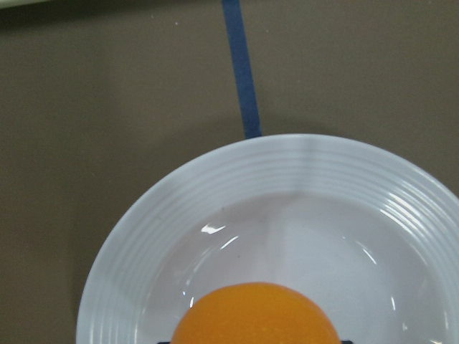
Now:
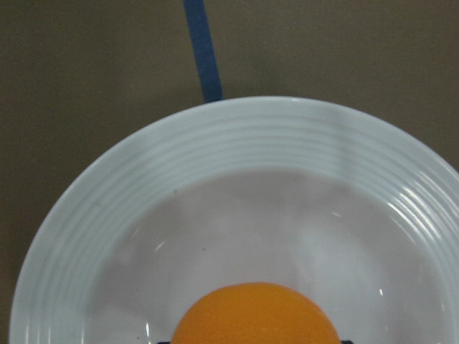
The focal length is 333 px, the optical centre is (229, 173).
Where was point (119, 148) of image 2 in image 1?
[179, 172]
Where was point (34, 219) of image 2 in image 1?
[92, 225]
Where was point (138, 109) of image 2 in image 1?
[187, 134]
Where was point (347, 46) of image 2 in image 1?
[368, 86]
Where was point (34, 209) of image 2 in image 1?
[93, 217]
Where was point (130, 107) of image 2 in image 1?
[180, 132]
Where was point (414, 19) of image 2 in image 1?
[427, 65]
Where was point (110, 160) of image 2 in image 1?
[171, 182]
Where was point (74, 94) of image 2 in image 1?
[132, 119]
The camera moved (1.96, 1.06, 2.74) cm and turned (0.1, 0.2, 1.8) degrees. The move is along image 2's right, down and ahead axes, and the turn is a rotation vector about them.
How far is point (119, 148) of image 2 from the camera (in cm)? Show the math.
Same point in image 1: (179, 172)
Lens distortion: small
With the camera's turn undone = (179, 172) rotated by (-0.1, -0.2, -1.8) degrees = (178, 174)
Disparity in x = 178 - 119 = 59 px
Pixels from centre = 178 - 229 = -51 px
Depth = (focal length * move right - pixels from centre * move ahead) / disparity = (333 * 1.96 - (-51) * 2.74) / 59 = (652.68 - (-139.74)) / 59 = 792.42 / 59 = 13.4 cm
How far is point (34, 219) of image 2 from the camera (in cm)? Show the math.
Same point in image 1: (92, 225)
Lens distortion: small
With the camera's turn undone = (92, 225) rotated by (-0.1, -0.2, -1.8) degrees = (92, 230)
Disparity in x = 92 - 34 = 58 px
Pixels from centre = 92 - 229 = -137 px
Depth = (focal length * move right - pixels from centre * move ahead) / disparity = (333 * 1.96 - (-137) * 2.74) / 58 = (652.68 - (-375.38)) / 58 = 1028.06 / 58 = 17.7 cm
